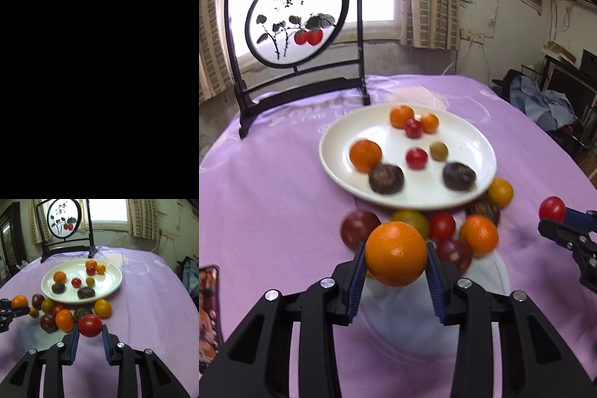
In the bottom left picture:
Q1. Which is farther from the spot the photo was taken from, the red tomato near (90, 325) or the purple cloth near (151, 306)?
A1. purple cloth

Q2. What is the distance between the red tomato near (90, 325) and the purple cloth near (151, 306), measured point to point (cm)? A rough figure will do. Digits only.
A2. 18

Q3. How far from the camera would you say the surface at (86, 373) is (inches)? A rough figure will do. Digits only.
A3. 5

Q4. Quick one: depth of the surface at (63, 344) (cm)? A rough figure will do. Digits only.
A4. 7

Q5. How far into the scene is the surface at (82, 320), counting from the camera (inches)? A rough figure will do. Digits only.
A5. 4

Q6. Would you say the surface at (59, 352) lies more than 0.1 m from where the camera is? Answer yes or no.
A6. No.

